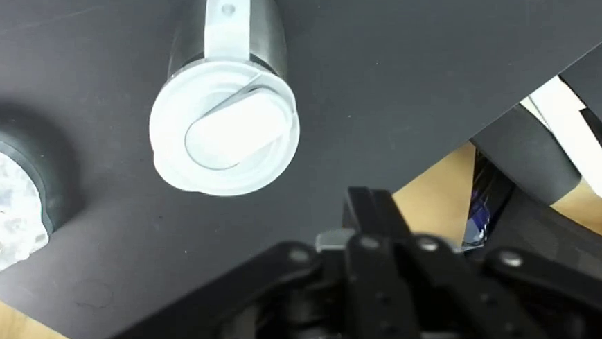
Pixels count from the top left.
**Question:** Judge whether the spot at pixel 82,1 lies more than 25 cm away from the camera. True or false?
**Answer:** True.

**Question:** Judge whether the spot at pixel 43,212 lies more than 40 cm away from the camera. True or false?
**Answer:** True.

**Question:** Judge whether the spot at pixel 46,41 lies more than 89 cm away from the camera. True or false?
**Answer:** False.

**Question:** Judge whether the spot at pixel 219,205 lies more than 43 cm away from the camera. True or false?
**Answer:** True.

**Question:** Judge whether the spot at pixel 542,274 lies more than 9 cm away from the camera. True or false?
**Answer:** True.

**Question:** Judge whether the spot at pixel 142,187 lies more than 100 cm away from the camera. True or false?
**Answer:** False.

